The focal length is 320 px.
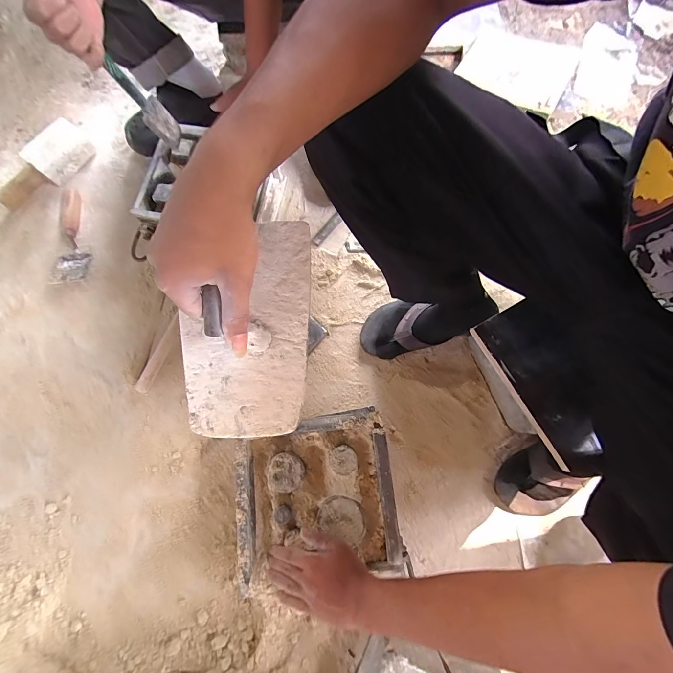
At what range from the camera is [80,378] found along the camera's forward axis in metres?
0.68

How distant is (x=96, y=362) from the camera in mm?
681

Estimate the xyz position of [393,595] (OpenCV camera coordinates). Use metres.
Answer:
(0.062, 0.282, 0.351)

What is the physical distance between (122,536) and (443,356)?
70.2cm

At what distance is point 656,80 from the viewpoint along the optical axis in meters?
0.83

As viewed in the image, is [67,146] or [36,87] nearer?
[67,146]

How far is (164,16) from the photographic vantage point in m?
0.89

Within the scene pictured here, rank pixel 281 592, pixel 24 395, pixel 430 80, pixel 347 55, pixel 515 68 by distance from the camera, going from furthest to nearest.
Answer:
pixel 515 68 > pixel 24 395 > pixel 281 592 > pixel 430 80 > pixel 347 55

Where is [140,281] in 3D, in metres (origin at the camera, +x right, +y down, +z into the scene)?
(-0.444, -0.124, 0.730)

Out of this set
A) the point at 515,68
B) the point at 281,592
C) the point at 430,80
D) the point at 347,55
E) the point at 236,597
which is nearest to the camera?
the point at 347,55

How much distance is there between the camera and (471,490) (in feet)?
1.98

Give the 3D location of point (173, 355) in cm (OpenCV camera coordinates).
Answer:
(-34.0, 3.9, 67.2)

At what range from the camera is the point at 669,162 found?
0.21m

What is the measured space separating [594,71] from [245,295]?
1.14 m

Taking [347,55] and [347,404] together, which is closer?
[347,55]

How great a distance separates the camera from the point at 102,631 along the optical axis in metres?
0.56

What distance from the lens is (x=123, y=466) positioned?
0.62 m

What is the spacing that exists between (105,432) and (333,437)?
0.47 meters

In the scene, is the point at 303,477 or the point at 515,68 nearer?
the point at 303,477

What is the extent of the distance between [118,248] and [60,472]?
48.3 cm

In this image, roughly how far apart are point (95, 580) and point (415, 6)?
910 millimetres

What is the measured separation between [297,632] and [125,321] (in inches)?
26.60

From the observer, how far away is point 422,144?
343 millimetres
